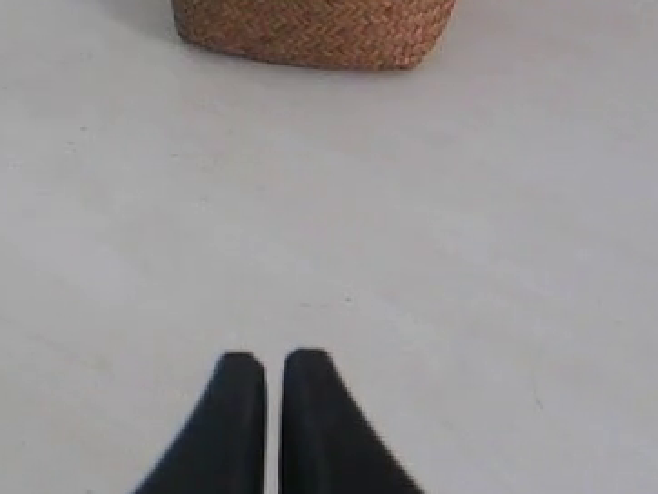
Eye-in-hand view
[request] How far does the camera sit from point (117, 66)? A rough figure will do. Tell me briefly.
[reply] Somewhere near 567 mm.
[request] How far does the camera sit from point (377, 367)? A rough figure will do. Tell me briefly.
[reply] Somewhere near 430 mm.
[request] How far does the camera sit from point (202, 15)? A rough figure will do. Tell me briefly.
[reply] Somewhere near 551 mm.
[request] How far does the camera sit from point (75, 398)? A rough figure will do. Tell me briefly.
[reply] Somewhere near 409 mm.
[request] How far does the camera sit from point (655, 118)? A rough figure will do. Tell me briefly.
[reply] Somewhere near 560 mm.
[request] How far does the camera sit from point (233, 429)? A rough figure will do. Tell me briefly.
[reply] Somewhere near 94 mm.
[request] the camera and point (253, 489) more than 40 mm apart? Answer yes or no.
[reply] yes
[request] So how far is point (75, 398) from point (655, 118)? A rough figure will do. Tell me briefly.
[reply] The distance is about 379 mm.
